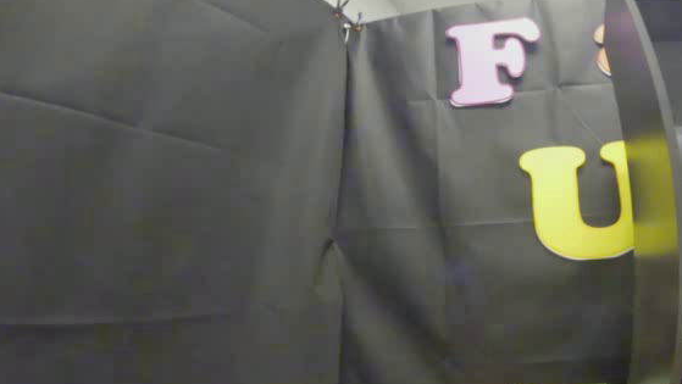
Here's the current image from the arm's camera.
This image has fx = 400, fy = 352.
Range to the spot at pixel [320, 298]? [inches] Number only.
39.6
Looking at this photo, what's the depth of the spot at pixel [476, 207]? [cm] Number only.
94.7
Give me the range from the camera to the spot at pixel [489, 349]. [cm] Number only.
84.8
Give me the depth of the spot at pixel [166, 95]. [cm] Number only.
72.5
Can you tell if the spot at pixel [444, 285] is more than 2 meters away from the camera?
Nope.
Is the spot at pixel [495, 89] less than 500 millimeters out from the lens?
Nope.
